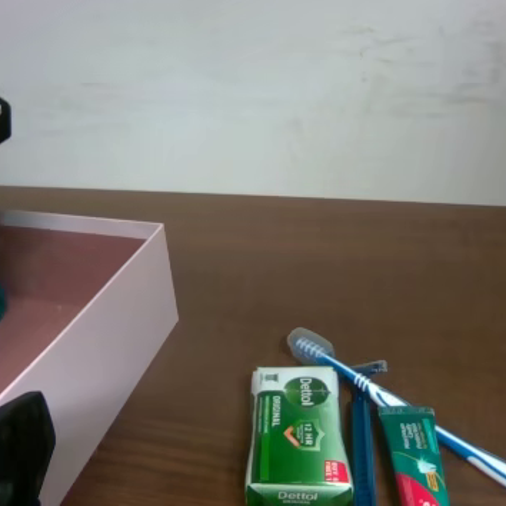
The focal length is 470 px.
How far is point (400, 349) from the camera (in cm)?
36.5
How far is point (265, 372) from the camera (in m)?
0.302
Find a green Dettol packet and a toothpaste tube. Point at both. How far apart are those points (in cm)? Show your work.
Green Dettol packet: pixel (299, 475), depth ≈ 23.7 cm
Toothpaste tube: pixel (408, 420), depth ≈ 28.0 cm
Gap in the image plane ≈ 6.9 cm
Depth gap = 28.0 − 23.7 = 4.3 cm
Straight-line distance = √(gap in the image plane² + depth gap²) = √(6.9² + 4.3²) = 8.1 cm
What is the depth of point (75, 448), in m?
0.256
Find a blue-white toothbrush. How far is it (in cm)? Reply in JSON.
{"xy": [312, 349], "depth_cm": 33.3}
